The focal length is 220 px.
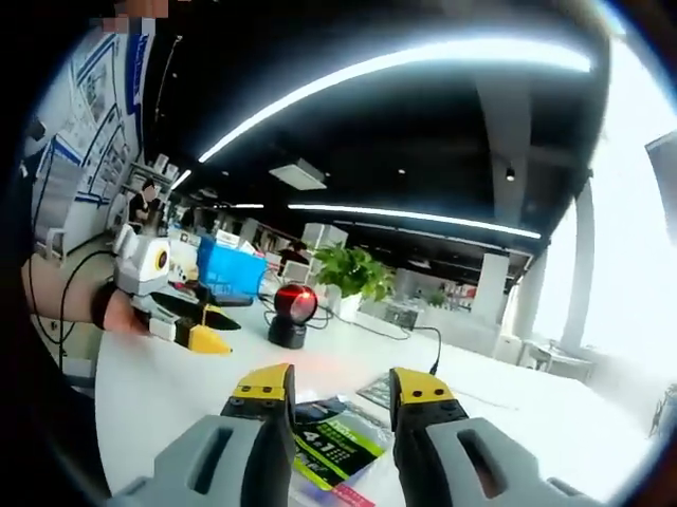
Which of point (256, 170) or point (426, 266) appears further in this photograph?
point (426, 266)

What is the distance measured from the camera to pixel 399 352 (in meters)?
0.637

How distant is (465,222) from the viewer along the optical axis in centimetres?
360.5

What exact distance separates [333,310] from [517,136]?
249.9cm

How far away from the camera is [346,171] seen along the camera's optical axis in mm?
3734

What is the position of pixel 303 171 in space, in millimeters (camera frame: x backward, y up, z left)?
(-3796, 1624, 894)

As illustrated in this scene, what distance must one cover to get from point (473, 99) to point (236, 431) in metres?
2.522

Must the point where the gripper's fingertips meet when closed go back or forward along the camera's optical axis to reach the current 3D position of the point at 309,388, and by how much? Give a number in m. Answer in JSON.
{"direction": "forward", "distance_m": 0.164}

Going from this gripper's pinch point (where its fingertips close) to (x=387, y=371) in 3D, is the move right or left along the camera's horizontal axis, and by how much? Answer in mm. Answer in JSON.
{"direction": "right", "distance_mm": 68}

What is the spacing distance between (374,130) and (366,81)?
0.786 metres

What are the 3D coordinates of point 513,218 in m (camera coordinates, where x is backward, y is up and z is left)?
(-3.050, 0.724, -2.740)

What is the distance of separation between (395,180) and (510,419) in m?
3.669

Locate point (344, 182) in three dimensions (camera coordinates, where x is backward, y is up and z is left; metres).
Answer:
(-4.115, 1.503, 0.150)

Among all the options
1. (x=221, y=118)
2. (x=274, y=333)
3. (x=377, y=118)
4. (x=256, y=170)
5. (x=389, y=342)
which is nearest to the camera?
(x=274, y=333)

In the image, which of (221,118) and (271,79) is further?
(221,118)

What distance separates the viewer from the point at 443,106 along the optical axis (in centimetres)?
178.0

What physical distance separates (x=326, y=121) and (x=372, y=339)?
2.885m

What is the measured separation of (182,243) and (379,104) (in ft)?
8.039

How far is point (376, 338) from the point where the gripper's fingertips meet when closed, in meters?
0.649

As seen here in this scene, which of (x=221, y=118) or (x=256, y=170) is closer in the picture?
(x=221, y=118)

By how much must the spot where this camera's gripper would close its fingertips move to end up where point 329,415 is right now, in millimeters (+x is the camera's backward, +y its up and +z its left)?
(-91, -128, 38)

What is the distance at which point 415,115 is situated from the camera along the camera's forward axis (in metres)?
2.069

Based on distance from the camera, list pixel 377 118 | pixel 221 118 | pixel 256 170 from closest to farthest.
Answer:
pixel 377 118
pixel 221 118
pixel 256 170

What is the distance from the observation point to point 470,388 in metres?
0.426

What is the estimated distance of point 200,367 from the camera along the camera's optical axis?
0.224 metres

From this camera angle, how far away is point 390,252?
5.673 m

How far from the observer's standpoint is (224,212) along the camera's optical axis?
17.598 feet
